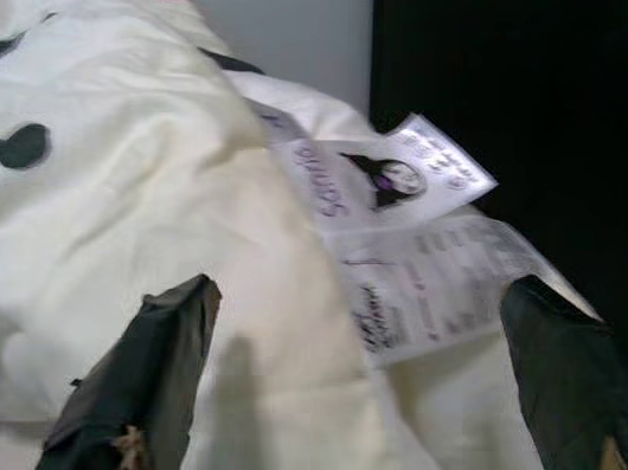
(1) Find the distance between pixel (442, 375) and the camera.
A: 19 cm B: 54 cm C: 32 cm
Solution: A
(2) How far from the camera would you say the white care label located at (404, 243) is?
A: 19 cm B: 37 cm C: 71 cm
Solution: A
(3) Is the camera more than 20 cm away from pixel (543, 296)?
A: No B: Yes
Solution: A
(4) What depth does the camera see pixel (263, 329) at?
A: 25 cm B: 15 cm
Solution: B
(5) Estimate depth: pixel (152, 324).
A: 5 cm B: 3 cm C: 8 cm
Solution: C
(6) Given pixel (192, 252) and pixel (578, 426), return the one farther from the camera.
A: pixel (192, 252) B: pixel (578, 426)
Solution: A
(7) What's the depth to pixel (390, 374)?
A: 18 cm B: 12 cm
Solution: A
